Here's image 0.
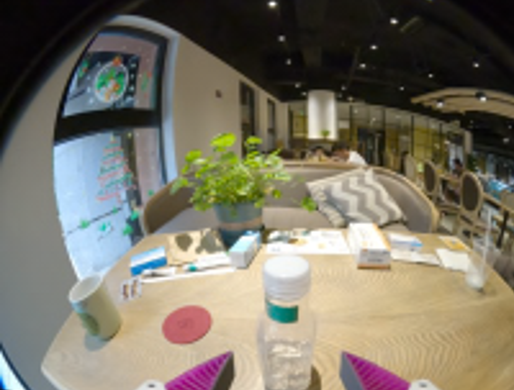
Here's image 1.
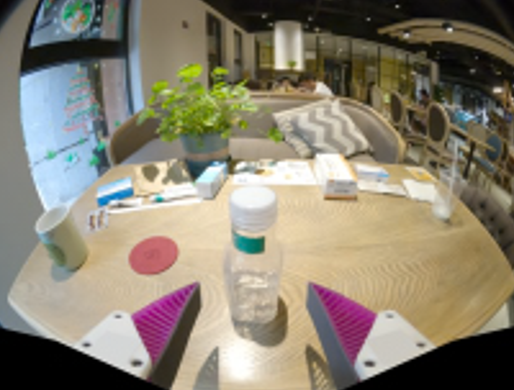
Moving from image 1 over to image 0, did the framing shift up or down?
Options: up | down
up
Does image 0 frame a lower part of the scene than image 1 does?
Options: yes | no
no
